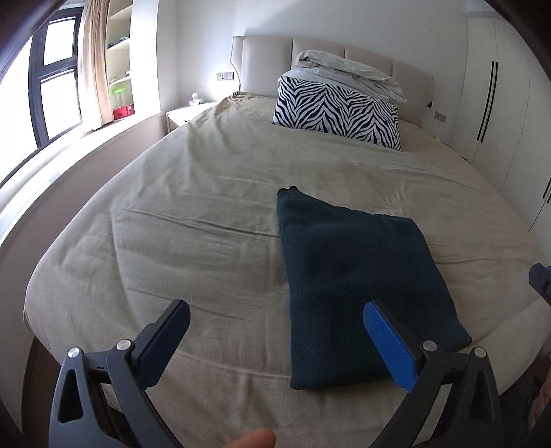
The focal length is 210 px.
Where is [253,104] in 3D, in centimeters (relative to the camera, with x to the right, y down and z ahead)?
(-13.9, -87.9, 119.6)

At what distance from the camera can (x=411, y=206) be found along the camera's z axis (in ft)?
1.438

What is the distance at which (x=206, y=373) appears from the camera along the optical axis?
0.176 meters

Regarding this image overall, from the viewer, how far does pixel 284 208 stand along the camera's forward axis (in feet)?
1.099

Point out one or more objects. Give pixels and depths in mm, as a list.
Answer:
- beige bed [207, 207]: 359 mm
- dark teal knitted garment [351, 276]: 230 mm

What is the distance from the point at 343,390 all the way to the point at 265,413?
83 mm

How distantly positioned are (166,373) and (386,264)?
0.290 meters

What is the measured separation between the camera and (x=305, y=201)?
348 mm

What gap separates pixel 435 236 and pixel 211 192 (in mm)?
475

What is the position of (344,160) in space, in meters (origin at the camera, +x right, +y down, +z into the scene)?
(0.203, -0.227, 0.568)

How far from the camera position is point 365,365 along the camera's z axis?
0.525ft

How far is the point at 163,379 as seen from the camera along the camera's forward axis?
0.532ft

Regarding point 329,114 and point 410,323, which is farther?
point 329,114

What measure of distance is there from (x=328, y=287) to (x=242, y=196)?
252mm

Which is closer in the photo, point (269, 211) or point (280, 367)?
point (280, 367)

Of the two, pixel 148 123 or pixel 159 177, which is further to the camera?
pixel 148 123

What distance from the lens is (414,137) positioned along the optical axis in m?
1.046

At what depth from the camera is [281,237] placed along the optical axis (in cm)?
29.0
